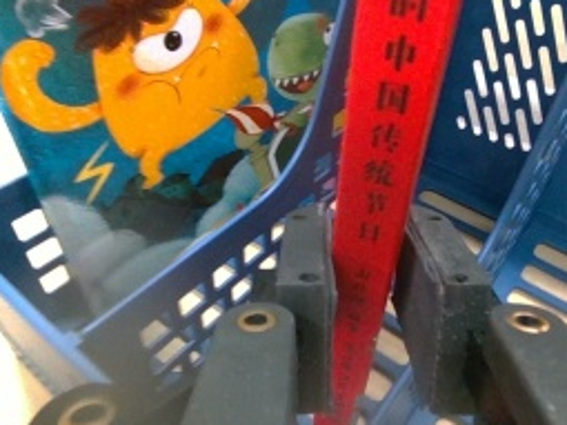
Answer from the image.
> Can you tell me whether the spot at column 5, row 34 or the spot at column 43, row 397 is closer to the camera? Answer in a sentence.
The closer one is the spot at column 5, row 34.
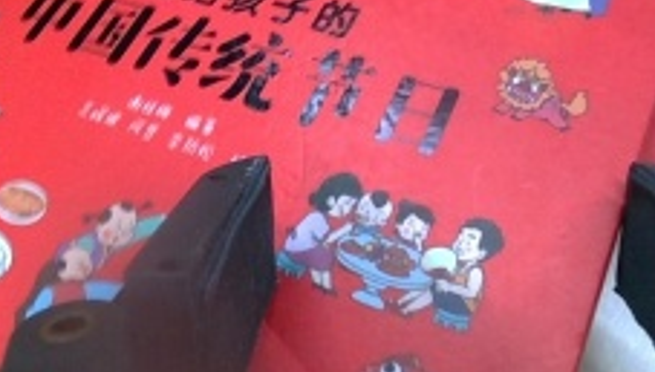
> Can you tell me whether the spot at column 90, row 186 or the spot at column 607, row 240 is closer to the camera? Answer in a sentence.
The closer one is the spot at column 607, row 240.
